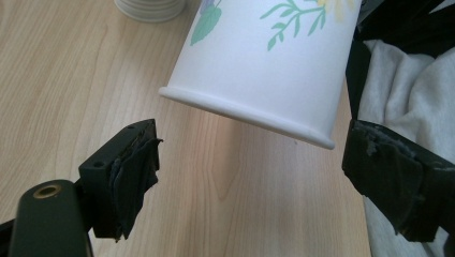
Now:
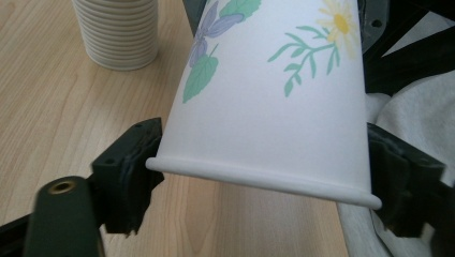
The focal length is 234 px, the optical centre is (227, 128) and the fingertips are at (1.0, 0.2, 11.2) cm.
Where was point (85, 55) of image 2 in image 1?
[113, 5]
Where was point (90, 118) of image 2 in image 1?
[122, 70]
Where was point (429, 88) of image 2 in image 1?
out of view
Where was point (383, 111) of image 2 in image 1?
[423, 74]
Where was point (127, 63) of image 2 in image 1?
[154, 15]
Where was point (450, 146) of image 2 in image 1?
out of view
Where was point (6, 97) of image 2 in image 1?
[45, 48]
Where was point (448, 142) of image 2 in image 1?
out of view
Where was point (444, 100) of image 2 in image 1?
out of view
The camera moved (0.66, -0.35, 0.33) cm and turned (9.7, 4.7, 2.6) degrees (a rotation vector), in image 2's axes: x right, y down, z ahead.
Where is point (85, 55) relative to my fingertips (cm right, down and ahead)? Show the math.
Same point in image 1: (113, 5)
Lens distortion: small
Without the rotation = (113, 5) rotated by (-9.7, -4.7, -2.6) degrees = (93, 53)
Shift in x = 93 − 85 = 8 px, too small to triangulate
Estimated depth ≈ 23.9 cm
Right of the camera ≈ -14.7 cm
Down from the camera ≈ -7.6 cm
From the fingertips = (right, down, depth) − fingertips = (-14.7, -7.6, 23.9) − (1.0, 0.2, 11.2) = (-15.7, -7.8, 12.7) cm
Would the fingertips close on that exact spot? no
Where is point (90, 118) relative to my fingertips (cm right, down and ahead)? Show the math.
Same point in image 1: (122, 70)
Lens distortion: small
Without the rotation = (122, 70) rotated by (-9.7, -4.7, -2.6) degrees = (99, 115)
Shift in x = 99 − 90 = 9 px, too small to triangulate
Estimated depth ≈ 20.2 cm
Right of the camera = (x − centre x) × depth / focal length = (90 − 227) × 20.2 / 234 = -11.8 cm
Down from the camera = (y − centre y) × depth / focal length = (118 − 128) × 20.2 / 234 = -0.9 cm
From the fingertips = (right, down, depth) − fingertips = (-11.8, -0.9, 20.2) − (1.0, 0.2, 11.2) = (-12.8, -1.1, 9.0) cm
Would the fingertips close on that exact spot? no
